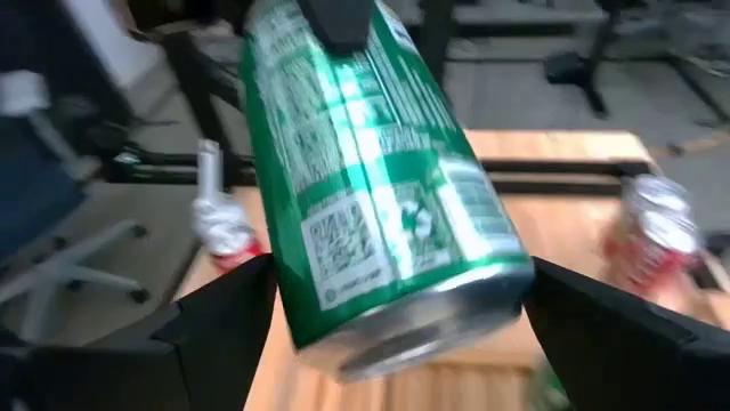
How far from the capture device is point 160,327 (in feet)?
0.206

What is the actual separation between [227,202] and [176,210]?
1.584 metres

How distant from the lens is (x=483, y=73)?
2.587 m

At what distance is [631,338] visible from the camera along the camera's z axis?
6.6 centimetres

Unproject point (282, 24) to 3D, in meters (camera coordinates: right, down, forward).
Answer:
(-0.027, -0.054, 0.110)

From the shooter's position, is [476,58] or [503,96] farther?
[476,58]

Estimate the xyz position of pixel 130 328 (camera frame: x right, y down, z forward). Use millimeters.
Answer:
(-42, 21, 63)

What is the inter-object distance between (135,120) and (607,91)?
10.272 feet

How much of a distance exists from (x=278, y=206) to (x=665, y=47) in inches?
139.21

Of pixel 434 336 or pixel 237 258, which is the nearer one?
pixel 434 336

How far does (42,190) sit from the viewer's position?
1.208 meters

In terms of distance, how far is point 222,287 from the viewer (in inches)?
3.17

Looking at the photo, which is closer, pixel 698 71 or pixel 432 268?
pixel 432 268

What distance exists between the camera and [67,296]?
1536mm

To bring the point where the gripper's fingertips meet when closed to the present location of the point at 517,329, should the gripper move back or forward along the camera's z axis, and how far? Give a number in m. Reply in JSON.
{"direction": "forward", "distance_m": 0.361}

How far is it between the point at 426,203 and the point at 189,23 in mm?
148

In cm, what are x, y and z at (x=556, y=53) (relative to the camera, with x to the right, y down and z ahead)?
(132.6, -109.3, 263.9)

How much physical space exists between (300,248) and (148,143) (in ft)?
8.858

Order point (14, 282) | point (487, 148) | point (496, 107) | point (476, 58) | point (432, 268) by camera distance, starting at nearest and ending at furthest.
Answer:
point (432, 268) < point (487, 148) < point (14, 282) < point (496, 107) < point (476, 58)

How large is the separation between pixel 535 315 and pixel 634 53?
333.2cm

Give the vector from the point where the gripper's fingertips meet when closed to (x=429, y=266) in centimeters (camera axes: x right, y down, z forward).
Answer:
(0.2, -0.5, -3.1)

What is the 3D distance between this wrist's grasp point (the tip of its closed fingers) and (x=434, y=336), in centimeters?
2.5

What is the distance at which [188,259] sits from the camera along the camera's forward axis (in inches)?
23.22

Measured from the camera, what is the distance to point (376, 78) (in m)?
0.098

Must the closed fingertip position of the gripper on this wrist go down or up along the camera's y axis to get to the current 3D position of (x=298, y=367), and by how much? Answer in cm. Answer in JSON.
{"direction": "down", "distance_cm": 18.3}

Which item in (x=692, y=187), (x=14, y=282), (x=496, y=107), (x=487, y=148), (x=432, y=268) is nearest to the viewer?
(x=432, y=268)

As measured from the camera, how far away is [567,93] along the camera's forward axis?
2.340m
